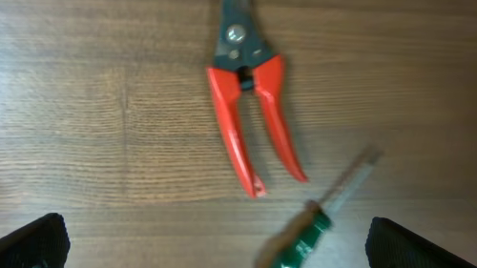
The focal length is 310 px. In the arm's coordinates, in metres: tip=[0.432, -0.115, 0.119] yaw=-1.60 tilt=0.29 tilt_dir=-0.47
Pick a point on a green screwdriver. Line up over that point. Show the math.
Green screwdriver: at (311, 232)
Spot straight below the gripper: (194, 135)
Error right in the picture ≈ 0.088 m
Error up in the picture ≈ -0.074 m
Picture right, in the arm's axes = (cos(yaw), sin(yaw)) = (cos(-1.60), sin(-1.60)) = (-0.029, -1.000)
Picture up, in the arm's axes = (-sin(yaw), cos(yaw)) = (1.000, -0.029)
Move = error right * picture right + error up * picture up = 0.088 * (-0.029, -1.000) + (-0.074) * (1.000, -0.029) = (-0.077, -0.086) m
Target = tip + move = (0.432, -0.115) + (-0.077, -0.086) = (0.355, -0.201) m
Distance to move = sqrt((-0.077)^2 + (-0.086)^2) = 0.115 m
Already lined up (within 0.02 m)? 0.115 >= 0.02, so no
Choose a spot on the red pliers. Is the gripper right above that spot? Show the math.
Red pliers: at (270, 87)
Spot straight below the gripper: (194, 135)
Error right in the picture ≈ 0.049 m
Error up in the picture ≈ 0.035 m
Picture right, in the arm's axes = (cos(yaw), sin(yaw)) = (cos(-1.60), sin(-1.60)) = (-0.029, -1.000)
Picture up, in the arm's axes = (-sin(yaw), cos(yaw)) = (1.000, -0.029)
Move = error right * picture right + error up * picture up = 0.049 * (-0.029, -1.000) + 0.035 * (1.000, -0.029) = (0.034, -0.050) m
Target = tip + move = (0.432, -0.115) + (0.034, -0.050) = (0.466, -0.165) m
Distance to move = sqrt(0.034^2 + (-0.050)^2) = 0.060 m
Lined up (within 0.02 m)? 0.060 >= 0.02, so no
